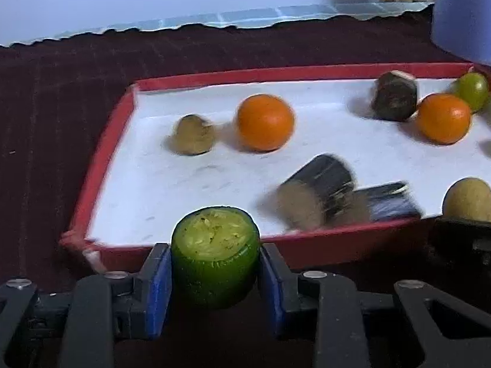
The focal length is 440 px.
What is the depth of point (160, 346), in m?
0.189
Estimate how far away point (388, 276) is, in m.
0.210
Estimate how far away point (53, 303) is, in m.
0.095
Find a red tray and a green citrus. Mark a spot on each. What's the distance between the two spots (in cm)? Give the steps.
Red tray: pixel (95, 191), depth ≈ 24.7 cm
Green citrus: pixel (215, 263), depth ≈ 13.8 cm
Difference in the image plane ≈ 7.0 cm
Depth difference = 24.7 - 13.8 = 10.9 cm
Straight-line distance = sqrt(difference in the image plane^2 + depth difference^2) = sqrt(7.0^2 + 10.9^2) = 13.0 cm
